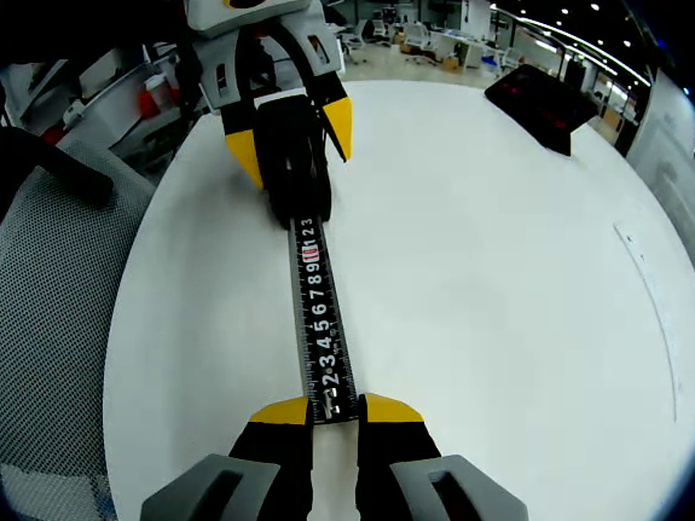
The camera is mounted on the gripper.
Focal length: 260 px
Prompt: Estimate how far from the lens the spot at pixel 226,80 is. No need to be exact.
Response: 13 cm

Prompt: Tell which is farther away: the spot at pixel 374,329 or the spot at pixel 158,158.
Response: The spot at pixel 158,158

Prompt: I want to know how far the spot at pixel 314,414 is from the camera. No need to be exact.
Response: 11 cm

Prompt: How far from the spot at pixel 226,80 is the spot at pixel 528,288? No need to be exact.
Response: 27 cm

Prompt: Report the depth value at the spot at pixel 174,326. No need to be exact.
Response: 15 cm

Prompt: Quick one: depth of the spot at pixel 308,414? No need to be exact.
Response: 9 cm

